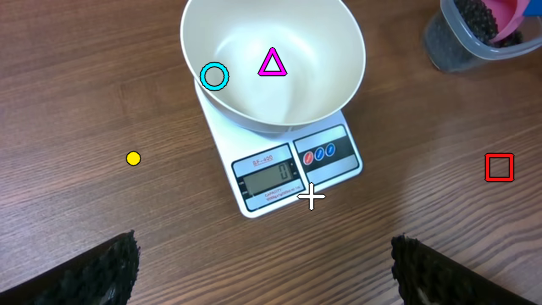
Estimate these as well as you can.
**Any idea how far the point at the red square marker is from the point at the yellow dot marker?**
My estimate is 18.6 in.

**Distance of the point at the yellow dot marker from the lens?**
11.4 in, roughly.

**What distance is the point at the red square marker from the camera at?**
Roughly 15.0 in from the viewpoint.

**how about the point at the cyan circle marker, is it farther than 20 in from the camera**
No

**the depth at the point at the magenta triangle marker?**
Roughly 12.1 in.

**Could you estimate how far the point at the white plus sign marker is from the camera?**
The camera is 12.4 in from the point at the white plus sign marker.

